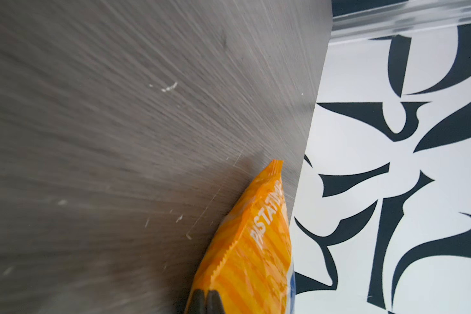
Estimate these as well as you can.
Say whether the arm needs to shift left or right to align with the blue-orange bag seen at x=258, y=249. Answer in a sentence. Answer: With the gripper as reference, the blue-orange bag seen at x=258, y=249 sits to the right.
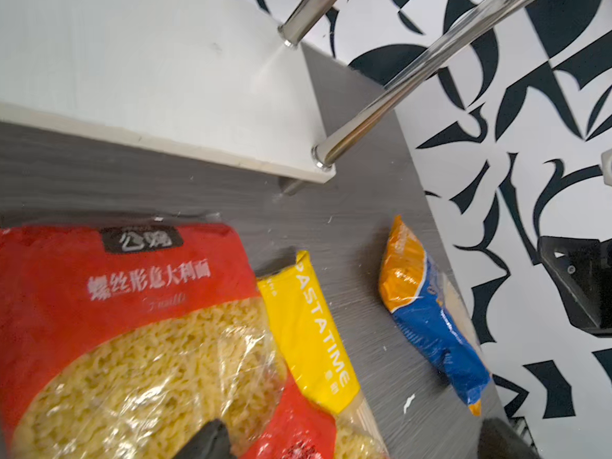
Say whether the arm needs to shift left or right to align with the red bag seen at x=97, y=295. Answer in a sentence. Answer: With the gripper as reference, the red bag seen at x=97, y=295 sits to the left.
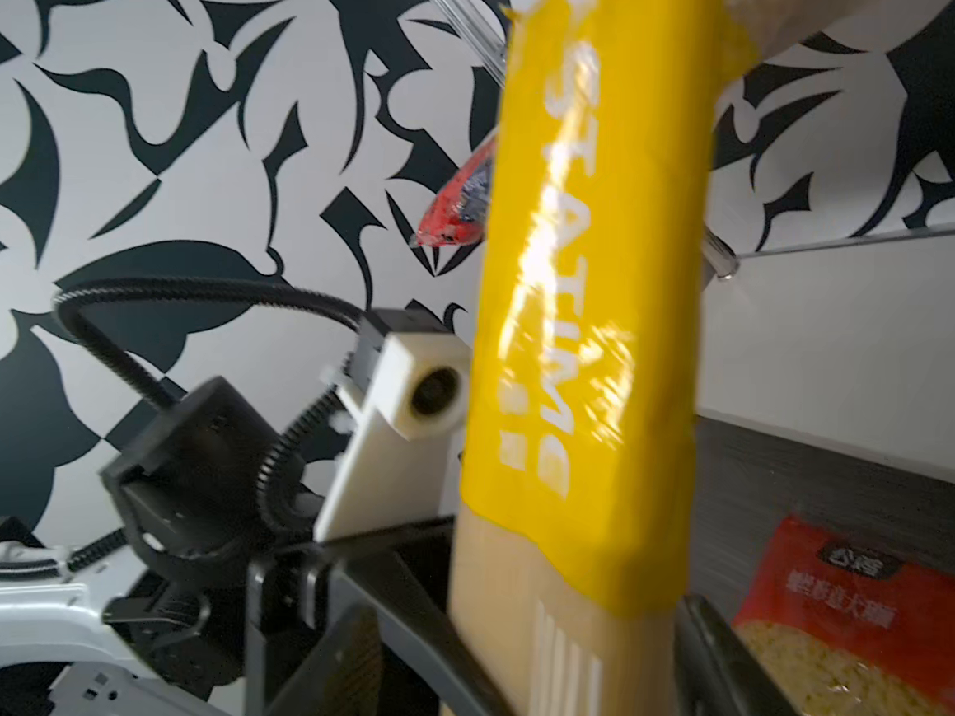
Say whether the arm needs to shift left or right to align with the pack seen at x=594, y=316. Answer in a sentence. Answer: With the gripper as reference, the pack seen at x=594, y=316 sits to the right.
